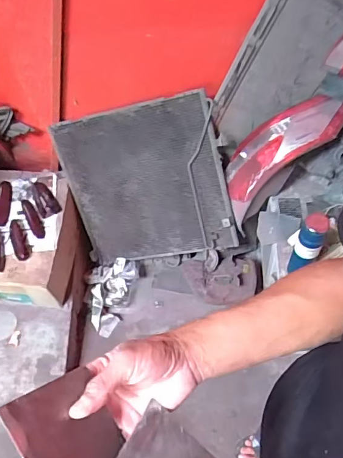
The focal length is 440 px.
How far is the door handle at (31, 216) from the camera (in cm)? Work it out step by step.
Opposite edges: (24, 199), (42, 238)
Real span ≈ 14.7 cm
Apparent span = √((42 - 24)² + (238 - 199)²) = 43 px
Distance from the camera = focal length × real span / apparent span = 440 × 14.7 / 43 = 150.4 cm
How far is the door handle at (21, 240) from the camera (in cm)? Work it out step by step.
Opposite edges: (12, 220), (25, 260)
Real span ≈ 14.1 cm
Apparent span = √((25 - 12)² + (260 - 220)²) = 42 px
Distance from the camera = focal length × real span / apparent span = 440 × 14.1 / 42 = 147.7 cm
